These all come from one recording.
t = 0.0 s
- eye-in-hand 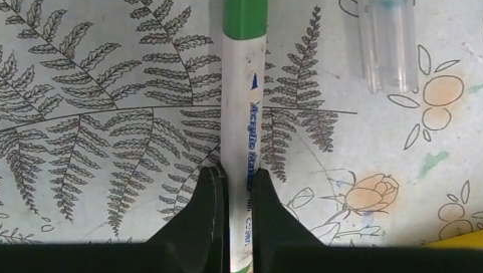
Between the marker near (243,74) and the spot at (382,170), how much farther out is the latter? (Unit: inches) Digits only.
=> 1.1
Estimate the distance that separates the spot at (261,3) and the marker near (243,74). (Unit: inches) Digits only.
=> 0.8
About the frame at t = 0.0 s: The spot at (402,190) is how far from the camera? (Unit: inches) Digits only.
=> 6.1
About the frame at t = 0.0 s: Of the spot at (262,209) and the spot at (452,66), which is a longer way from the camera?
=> spot at (452,66)
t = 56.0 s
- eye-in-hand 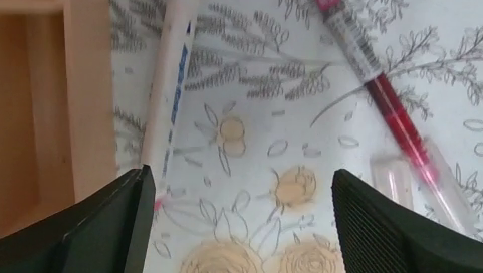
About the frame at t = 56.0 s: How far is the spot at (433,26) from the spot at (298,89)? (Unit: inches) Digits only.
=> 2.4
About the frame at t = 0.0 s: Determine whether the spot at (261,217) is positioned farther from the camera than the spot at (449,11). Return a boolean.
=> False
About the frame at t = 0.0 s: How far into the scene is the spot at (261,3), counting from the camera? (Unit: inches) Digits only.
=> 4.5
